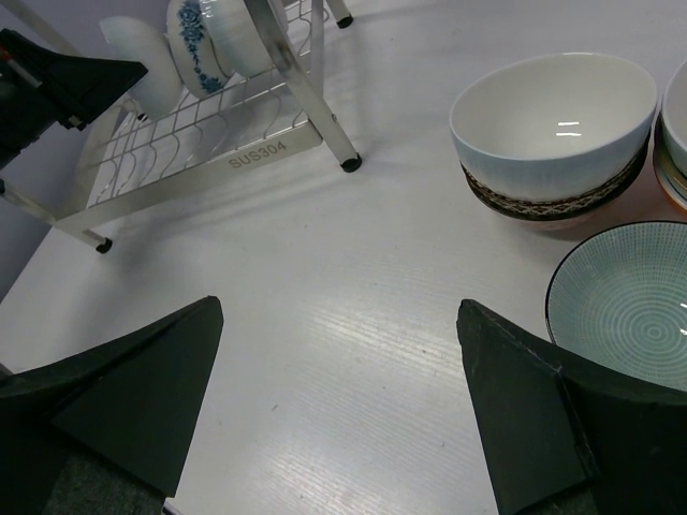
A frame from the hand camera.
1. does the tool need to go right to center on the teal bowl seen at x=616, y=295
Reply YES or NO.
YES
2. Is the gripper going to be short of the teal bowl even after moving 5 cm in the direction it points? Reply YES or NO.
YES
